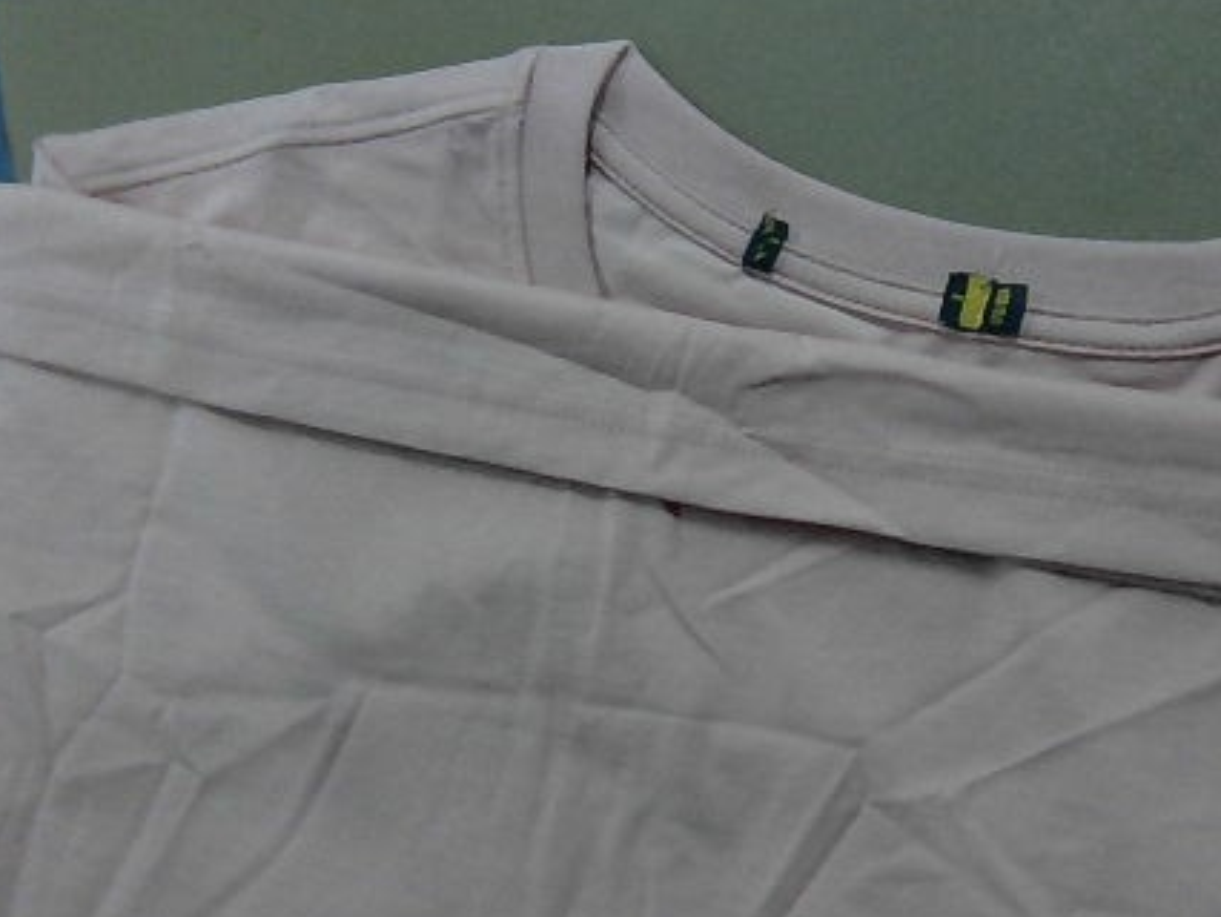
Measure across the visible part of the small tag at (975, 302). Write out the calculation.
Physical size ≈ 1.7 cm
Edges: (944, 298), (1024, 310)
Size in the image = √((1024 - 944)² + (310 - 298)²) = 81 px
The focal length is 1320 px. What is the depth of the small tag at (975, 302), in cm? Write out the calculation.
Depth = focal length · physical size / size in the image = 1320 · 1.7 / 81 = 27.7 cm
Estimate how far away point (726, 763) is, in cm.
28.2
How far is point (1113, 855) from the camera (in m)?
0.265
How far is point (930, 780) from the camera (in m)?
0.274
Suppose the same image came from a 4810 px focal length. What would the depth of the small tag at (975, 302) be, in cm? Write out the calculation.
Depth = focal length · physical size / size in the image = 4810 · 1.7 / 81 = 101.0 cm
